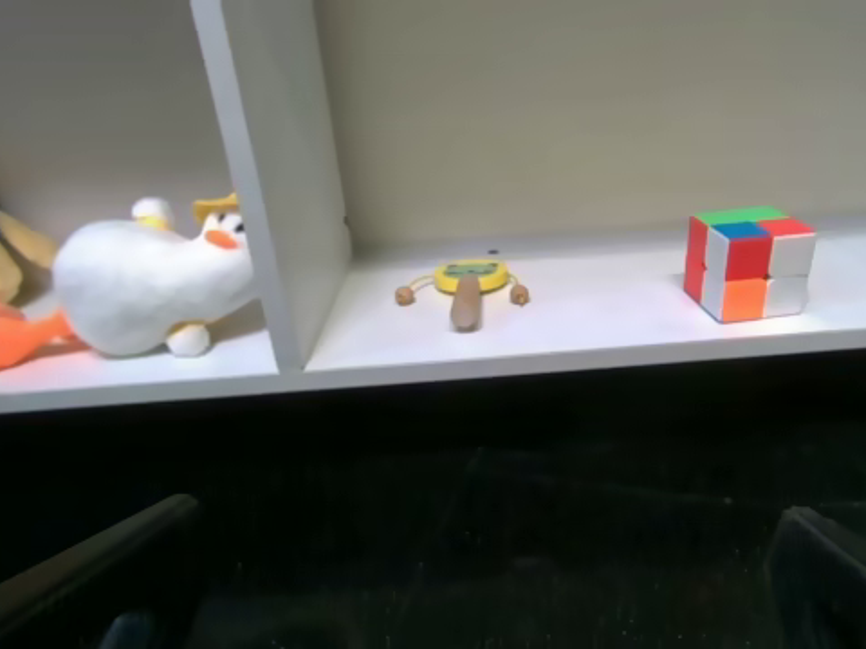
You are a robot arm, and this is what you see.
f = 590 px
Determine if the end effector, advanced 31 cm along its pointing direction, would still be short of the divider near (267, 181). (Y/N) N
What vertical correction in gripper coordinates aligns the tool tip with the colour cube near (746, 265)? 4.7 cm down
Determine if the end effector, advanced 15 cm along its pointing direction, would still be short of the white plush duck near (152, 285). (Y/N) Y
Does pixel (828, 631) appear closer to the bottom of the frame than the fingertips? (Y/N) Y
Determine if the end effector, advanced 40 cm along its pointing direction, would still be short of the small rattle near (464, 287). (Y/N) N
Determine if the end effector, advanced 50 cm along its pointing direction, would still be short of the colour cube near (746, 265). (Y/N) N
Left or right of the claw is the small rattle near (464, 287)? left
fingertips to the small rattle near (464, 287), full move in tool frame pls 2.2 cm left, 8.5 cm down and 27.9 cm forward
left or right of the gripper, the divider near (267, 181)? left
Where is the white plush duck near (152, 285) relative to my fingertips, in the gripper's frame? 18.1 cm left, 5.1 cm down and 20.5 cm forward
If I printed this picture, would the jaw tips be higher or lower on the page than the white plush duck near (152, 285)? lower
